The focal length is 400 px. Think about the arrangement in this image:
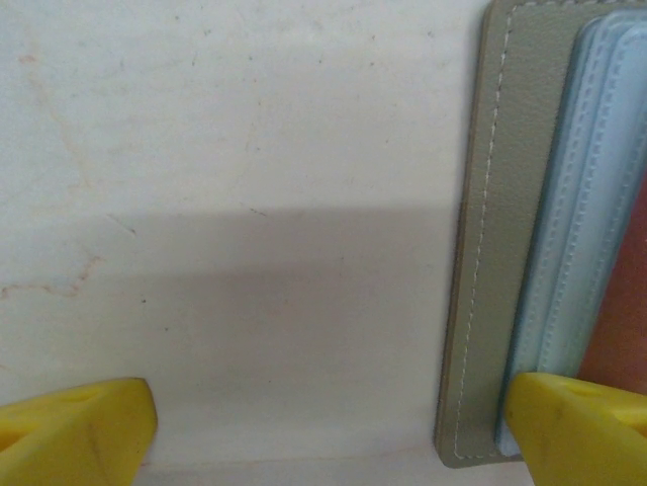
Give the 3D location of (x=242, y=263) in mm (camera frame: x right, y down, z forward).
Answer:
(-15, 4, 73)

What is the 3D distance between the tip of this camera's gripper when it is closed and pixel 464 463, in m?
0.04

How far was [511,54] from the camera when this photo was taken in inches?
2.40

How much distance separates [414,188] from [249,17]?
0.124 feet

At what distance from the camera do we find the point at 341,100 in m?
0.06

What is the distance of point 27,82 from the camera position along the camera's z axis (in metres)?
0.06

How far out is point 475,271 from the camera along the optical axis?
7.5cm

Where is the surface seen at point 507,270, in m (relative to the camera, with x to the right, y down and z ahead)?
(0.035, 0.005, 0.075)

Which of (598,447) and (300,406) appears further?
(300,406)

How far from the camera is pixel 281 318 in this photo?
0.08m

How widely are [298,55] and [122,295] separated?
0.175 feet

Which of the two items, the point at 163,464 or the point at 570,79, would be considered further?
the point at 163,464

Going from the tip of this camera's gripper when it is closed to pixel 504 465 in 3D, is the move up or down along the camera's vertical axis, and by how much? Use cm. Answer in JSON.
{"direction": "down", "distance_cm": 2.0}

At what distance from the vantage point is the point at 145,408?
8.7 cm

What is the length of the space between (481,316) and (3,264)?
90 mm

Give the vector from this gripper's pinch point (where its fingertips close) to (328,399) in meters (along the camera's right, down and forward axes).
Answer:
(-0.001, -0.001, -0.008)

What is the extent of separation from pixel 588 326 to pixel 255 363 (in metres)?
0.07

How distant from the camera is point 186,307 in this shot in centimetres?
7.6

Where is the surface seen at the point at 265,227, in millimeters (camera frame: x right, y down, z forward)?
(-10, -3, 71)

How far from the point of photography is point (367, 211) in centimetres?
7.1

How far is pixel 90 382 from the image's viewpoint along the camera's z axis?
8.1cm

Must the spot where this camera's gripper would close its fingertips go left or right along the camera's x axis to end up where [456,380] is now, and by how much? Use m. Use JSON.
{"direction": "right", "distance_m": 0.027}

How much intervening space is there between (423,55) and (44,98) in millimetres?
60
